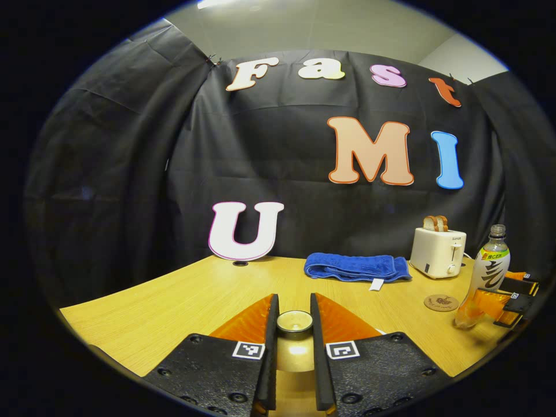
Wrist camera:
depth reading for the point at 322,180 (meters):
0.75
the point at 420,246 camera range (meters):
0.52
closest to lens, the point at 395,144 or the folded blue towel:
folded blue towel
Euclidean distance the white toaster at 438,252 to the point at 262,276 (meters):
0.56
